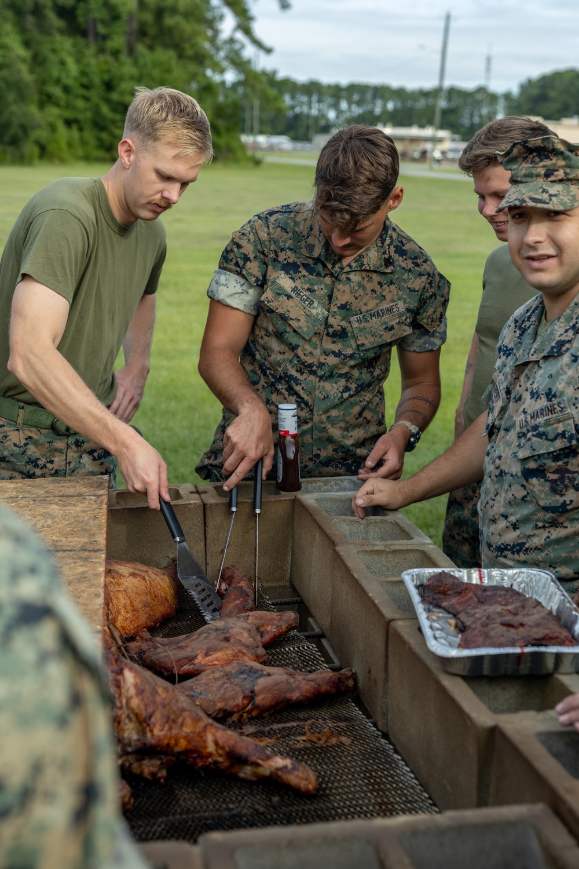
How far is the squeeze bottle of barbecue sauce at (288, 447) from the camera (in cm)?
361.7
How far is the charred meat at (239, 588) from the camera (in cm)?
334.0
